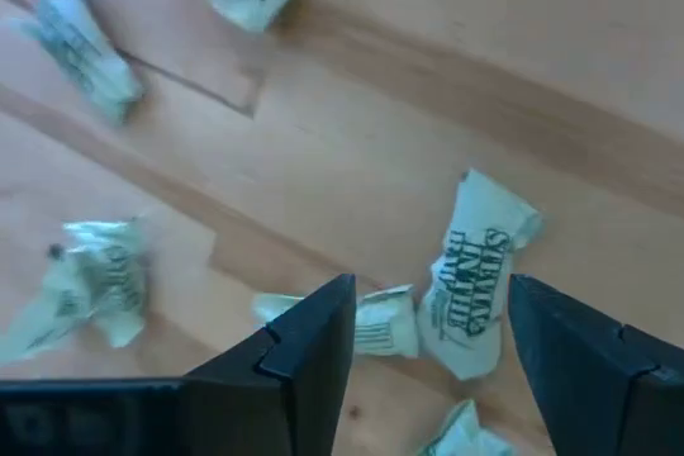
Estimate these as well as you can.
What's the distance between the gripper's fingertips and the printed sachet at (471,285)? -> 1.1 cm
